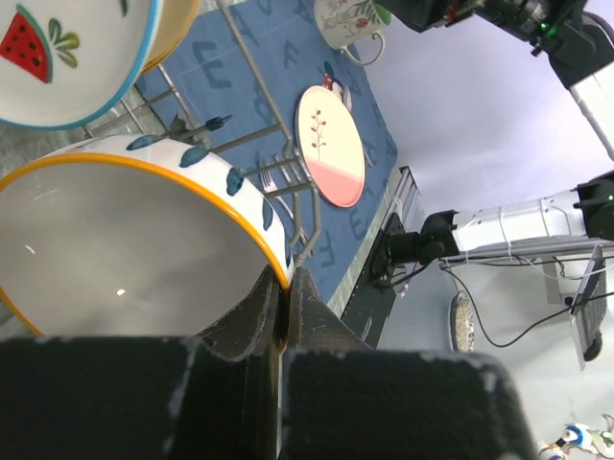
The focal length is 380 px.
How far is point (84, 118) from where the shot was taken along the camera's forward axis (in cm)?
19.2

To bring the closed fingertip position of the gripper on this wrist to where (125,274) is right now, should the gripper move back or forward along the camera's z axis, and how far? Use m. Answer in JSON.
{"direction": "forward", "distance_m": 0.026}

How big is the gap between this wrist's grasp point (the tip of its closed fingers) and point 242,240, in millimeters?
24

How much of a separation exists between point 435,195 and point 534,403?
95.6 centimetres

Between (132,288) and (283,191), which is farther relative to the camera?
(283,191)

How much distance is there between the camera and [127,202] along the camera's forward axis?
6.02 inches

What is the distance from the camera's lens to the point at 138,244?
0.562 ft

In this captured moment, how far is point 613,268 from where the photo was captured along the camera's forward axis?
796 millimetres

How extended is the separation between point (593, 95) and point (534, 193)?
470 millimetres

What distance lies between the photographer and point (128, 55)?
17.2cm

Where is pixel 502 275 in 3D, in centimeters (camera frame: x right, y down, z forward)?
(59.6, 13.1, 113.2)

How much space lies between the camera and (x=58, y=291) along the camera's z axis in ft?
0.53

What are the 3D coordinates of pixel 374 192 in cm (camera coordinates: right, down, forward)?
(14.2, -8.3, 77.4)

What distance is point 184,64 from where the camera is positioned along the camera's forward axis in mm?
415

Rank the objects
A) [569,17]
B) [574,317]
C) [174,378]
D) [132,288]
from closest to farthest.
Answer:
1. [174,378]
2. [132,288]
3. [569,17]
4. [574,317]

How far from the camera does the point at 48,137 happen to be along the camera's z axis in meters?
0.29

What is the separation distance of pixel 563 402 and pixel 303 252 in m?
1.49

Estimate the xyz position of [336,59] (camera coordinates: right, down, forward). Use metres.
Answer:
(0.059, -0.335, 0.724)

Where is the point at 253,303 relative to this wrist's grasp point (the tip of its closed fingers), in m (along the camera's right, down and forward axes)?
(-0.008, 0.002, -0.045)

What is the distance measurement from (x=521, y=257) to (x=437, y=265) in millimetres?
207

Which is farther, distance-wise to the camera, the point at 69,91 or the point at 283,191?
the point at 283,191

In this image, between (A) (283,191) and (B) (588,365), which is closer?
(A) (283,191)

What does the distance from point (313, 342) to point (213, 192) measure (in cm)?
5.4

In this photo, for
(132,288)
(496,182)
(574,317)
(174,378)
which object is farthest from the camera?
(496,182)

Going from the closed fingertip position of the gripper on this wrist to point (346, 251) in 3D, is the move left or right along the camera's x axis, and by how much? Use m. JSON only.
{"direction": "right", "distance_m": 0.076}

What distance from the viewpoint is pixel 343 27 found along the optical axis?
68.1 cm

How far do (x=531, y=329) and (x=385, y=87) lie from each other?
2.762ft
